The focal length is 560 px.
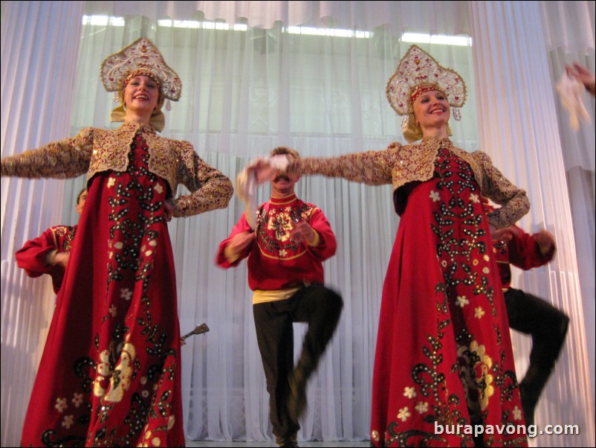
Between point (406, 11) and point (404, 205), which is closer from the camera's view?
point (404, 205)

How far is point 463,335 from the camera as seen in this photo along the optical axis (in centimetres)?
197

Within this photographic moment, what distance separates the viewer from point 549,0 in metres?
3.48

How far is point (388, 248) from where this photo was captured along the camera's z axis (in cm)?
332

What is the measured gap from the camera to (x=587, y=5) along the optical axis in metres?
3.41

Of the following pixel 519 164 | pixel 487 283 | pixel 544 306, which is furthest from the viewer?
pixel 519 164

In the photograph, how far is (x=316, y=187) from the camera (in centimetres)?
334

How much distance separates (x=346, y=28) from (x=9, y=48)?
1.92 m

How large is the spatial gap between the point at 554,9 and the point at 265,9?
69.9 inches

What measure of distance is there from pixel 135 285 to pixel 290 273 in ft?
2.25

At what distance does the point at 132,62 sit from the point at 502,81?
200 cm

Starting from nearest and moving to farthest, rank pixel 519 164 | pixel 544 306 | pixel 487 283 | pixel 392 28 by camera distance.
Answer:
pixel 487 283 → pixel 544 306 → pixel 519 164 → pixel 392 28

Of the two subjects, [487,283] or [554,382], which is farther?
[554,382]

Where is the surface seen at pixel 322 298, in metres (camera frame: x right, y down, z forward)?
(0.10, 0.30, 2.22)

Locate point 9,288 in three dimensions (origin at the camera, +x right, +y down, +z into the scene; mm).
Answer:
(-1252, 279, 2428)

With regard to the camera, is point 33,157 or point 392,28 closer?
point 33,157

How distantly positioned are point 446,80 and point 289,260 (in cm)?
106

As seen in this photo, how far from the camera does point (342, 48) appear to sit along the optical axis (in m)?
3.50

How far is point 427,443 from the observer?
176 cm

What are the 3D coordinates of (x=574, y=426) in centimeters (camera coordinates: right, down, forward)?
(120, 87, 242)

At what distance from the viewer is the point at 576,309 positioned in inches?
105

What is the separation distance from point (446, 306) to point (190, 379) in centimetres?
163

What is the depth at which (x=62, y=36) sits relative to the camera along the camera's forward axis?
2.98 meters
